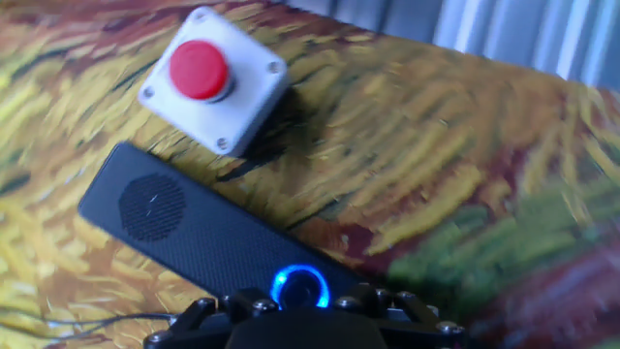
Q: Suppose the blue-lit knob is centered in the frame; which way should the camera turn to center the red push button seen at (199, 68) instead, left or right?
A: Left.
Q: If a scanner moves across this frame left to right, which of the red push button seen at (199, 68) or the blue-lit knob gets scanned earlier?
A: The red push button.
